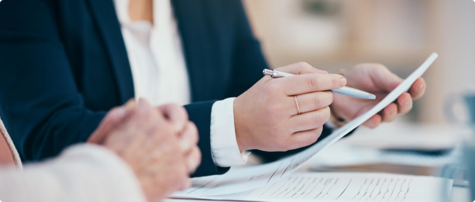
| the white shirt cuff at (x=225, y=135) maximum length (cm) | 8 |
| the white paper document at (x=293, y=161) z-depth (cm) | 65 |
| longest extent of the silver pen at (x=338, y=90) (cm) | 13 |
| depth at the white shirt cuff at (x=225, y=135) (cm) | 59 |
